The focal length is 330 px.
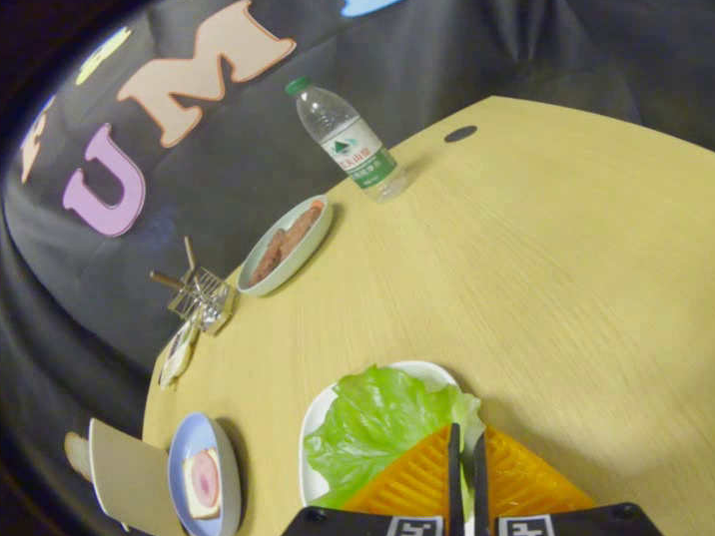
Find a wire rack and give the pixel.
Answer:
(202, 296)

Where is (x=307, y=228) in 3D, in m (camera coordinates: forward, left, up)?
(0.532, 0.085, 0.074)

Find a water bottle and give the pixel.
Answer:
(348, 143)

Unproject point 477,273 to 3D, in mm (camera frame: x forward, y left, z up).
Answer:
(249, -95, -5)

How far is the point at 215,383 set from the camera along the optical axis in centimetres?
44.8

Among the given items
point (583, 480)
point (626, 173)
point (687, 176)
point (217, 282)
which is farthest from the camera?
point (217, 282)

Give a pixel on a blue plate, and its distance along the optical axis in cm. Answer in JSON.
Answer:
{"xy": [224, 450], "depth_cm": 27.0}

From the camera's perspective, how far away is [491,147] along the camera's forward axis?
0.403 metres

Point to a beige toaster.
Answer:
[131, 480]

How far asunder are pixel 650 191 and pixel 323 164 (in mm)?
687

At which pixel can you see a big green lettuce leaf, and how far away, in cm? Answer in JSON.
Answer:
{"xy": [374, 426], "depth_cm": 17.9}

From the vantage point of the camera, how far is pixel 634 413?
0.331 ft

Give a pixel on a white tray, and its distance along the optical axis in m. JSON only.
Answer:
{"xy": [424, 371], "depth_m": 0.192}

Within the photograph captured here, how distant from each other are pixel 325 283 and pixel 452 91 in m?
0.576

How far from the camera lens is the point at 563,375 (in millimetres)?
145

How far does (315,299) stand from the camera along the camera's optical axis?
0.396 meters

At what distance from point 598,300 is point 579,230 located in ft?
0.262

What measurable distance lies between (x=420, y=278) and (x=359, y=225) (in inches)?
7.63

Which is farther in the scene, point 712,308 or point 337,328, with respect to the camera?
point 337,328

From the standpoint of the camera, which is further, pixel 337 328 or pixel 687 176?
pixel 337 328

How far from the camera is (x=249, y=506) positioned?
239 mm

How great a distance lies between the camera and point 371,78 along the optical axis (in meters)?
0.630

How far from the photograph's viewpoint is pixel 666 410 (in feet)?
0.291
